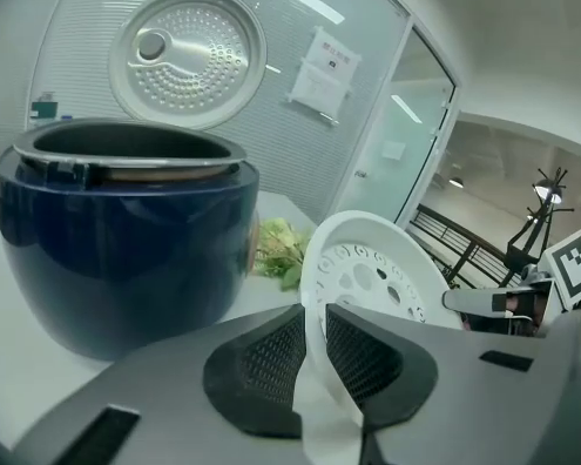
[request] For this image, determine the depth of the spot at (x=349, y=110). Roughly is fine.
[reply] The depth is 937 millimetres.
[request] For this image, determine the depth of the spot at (x=272, y=188). Roughly is fine.
[reply] The depth is 1091 millimetres.
[request] For this image, determine the depth of the spot at (x=298, y=140). Roughly is fine.
[reply] The depth is 971 millimetres.
